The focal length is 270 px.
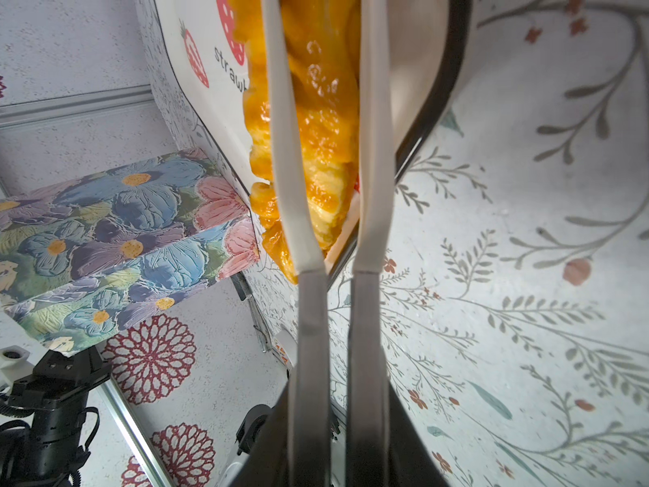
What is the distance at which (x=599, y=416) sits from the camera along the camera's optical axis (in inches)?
4.18

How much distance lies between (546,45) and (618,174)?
4.1 cm

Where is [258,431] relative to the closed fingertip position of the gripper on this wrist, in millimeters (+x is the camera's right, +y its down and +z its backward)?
(-123, 272, -415)

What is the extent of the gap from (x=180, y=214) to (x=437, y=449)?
39.5 centimetres

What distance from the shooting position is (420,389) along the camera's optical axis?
0.216m

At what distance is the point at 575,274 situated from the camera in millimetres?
92

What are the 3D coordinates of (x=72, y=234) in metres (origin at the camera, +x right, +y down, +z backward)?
(-0.301, -0.011, -0.345)

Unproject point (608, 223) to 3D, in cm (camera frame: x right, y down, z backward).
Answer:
(8.9, -0.6, -7.9)

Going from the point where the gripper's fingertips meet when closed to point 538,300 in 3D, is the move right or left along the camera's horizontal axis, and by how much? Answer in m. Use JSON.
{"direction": "right", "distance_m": 0.084}

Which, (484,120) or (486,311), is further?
(486,311)

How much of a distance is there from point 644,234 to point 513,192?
37mm

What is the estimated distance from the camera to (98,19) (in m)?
0.515

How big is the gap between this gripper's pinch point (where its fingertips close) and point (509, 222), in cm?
9.0

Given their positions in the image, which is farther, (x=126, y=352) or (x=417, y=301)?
(x=126, y=352)

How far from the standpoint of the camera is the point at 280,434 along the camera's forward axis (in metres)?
0.071

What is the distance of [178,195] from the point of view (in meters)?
0.412

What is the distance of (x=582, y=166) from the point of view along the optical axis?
0.259 ft

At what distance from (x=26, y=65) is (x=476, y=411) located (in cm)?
88.1

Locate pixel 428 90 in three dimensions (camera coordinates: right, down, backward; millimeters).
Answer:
(42, -58, -105)

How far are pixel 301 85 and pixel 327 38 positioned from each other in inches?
0.61

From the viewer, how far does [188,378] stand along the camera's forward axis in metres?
0.774

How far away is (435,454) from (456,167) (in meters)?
0.249

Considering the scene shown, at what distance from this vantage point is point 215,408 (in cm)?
79.7

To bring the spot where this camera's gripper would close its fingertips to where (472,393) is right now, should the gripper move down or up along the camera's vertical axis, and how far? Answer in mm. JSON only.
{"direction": "down", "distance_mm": 39}

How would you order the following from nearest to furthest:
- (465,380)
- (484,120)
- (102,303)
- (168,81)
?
(484,120), (465,380), (102,303), (168,81)

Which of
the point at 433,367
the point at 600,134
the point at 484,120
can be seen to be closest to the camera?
the point at 600,134

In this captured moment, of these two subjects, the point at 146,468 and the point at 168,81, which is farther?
the point at 146,468
